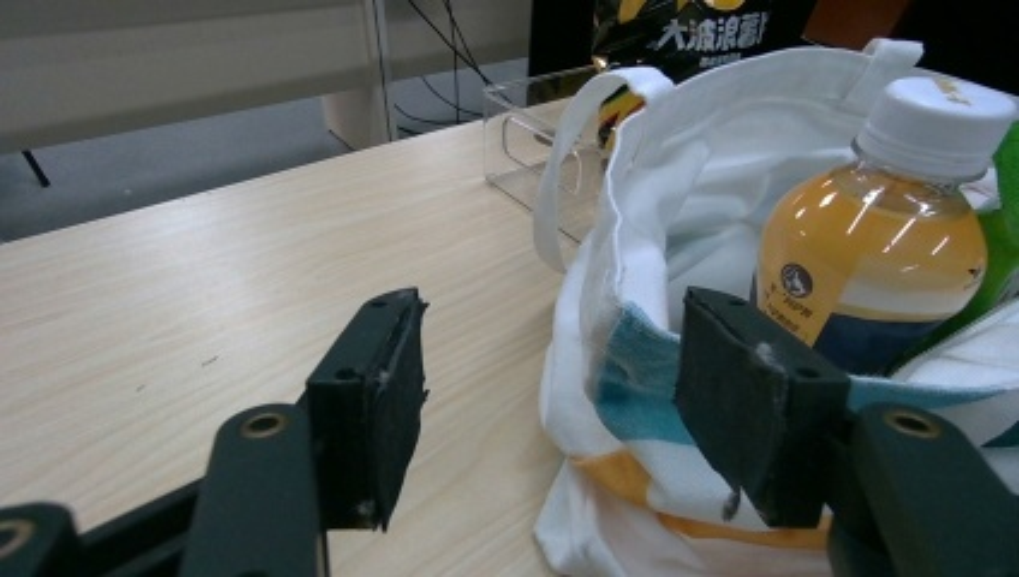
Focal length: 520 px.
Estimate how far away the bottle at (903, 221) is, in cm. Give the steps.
Real span ≈ 5.2 cm
Edge pixels: (846, 167), (977, 290)
Span in the image = √((977 - 846)² + (290 - 167)²) = 180 px
Depth = focal length · real span / span in the image = 520 · 5.2 / 180 = 15.0 cm
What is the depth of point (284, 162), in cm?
189.2
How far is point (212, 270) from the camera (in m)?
0.346
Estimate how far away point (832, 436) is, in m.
0.070
